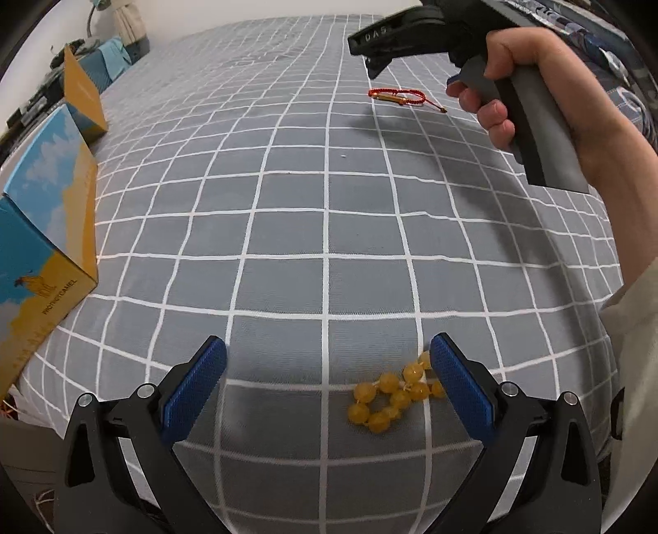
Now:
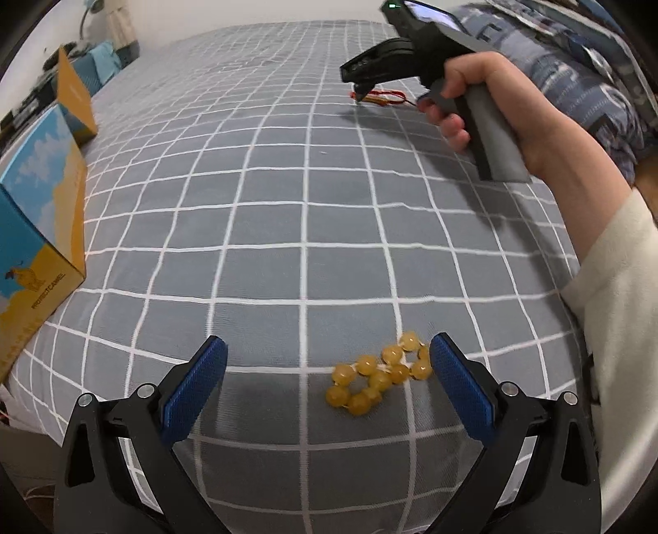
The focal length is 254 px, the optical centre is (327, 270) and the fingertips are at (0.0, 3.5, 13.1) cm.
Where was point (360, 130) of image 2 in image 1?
[381, 132]
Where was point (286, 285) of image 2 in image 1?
[307, 298]
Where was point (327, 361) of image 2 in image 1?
[348, 378]
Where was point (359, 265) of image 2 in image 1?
[381, 278]
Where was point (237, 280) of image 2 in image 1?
[255, 291]
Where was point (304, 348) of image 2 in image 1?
[326, 364]
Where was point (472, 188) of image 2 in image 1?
[494, 196]
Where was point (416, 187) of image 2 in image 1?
[438, 194]
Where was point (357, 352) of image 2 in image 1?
[378, 369]
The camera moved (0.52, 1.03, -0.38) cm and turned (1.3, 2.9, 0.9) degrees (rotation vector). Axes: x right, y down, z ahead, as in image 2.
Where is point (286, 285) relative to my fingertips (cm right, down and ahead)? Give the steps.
Same point in image 1: (307, 298)
Lens distortion: small
Without the rotation = (307, 298) rotated by (-1.3, -2.9, -0.9) degrees = (294, 304)
Parallax in y = 304 - 285 = 19 px
Pixels from centre = 304 - 270 = 34 px
Depth = (focal length * move down - pixels from centre * move ahead) / parallax = (254 * 1.03 - 34 * (-0.38)) / 19 = (261.62 - (-12.92)) / 19 = 274.54 / 19 = 14.4 cm
Right of the camera = (x - centre x) * depth / focal length = (286 - 327) * 14.4 / 254 = -2.3 cm
Down from the camera = (y - centre y) * depth / focal length = (285 - 270) * 14.4 / 254 = 0.9 cm
Offset = (right, down, depth) - fingertips = (-2.3, 0.9, 14.4) - (0.0, 3.5, 13.1) = (-2.3, -2.6, 1.3) cm
Would closing now pinch that exact spot? no
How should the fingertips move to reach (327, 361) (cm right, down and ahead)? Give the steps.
Same point in image 1: (348, 378)
Lens distortion: too large to triangulate
Estimated depth: about 11.4 cm
Right of the camera: about 0.0 cm
Down from the camera: about 4.3 cm
Offset = (right, down, depth) - fingertips = (0.0, 4.3, 11.4) - (0.0, 3.5, 13.1) = (0.0, 0.8, -1.7) cm
Would closing now pinch that exact spot? yes
